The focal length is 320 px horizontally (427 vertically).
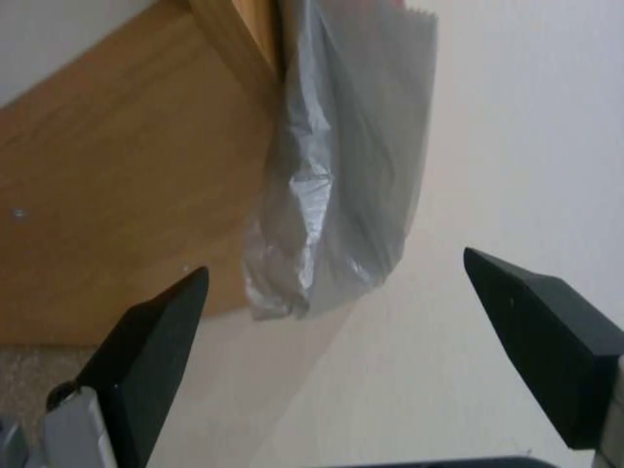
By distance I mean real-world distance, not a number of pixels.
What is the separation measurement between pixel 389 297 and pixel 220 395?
0.250m

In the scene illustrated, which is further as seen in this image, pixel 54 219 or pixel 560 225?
pixel 560 225

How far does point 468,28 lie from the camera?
415mm

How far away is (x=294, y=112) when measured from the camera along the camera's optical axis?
0.116 metres

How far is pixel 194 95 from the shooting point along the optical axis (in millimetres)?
136

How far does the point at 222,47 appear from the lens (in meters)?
0.119

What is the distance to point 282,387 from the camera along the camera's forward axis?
1.324 feet

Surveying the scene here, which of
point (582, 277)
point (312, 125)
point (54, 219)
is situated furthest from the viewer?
point (582, 277)

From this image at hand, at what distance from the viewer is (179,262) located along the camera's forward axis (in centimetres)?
26.6

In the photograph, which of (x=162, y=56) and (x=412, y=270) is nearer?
(x=162, y=56)

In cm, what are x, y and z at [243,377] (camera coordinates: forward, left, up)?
(42.8, 9.3, -14.4)

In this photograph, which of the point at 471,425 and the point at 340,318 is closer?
the point at 471,425

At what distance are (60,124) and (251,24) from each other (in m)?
0.091

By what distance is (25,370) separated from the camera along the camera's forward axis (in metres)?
0.401

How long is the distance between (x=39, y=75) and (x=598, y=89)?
1.572ft

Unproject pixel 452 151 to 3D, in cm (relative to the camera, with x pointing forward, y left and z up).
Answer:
(38.9, -17.3, 7.7)

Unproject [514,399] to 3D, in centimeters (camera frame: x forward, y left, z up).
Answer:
(31.0, -20.0, -12.1)

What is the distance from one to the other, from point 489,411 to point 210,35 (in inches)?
13.72

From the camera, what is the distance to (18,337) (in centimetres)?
37.1

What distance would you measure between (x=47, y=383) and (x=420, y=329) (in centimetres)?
47.7

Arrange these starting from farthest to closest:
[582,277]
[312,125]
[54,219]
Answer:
1. [582,277]
2. [54,219]
3. [312,125]

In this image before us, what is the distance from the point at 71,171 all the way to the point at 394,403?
1.080 ft

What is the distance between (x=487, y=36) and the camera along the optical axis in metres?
0.403
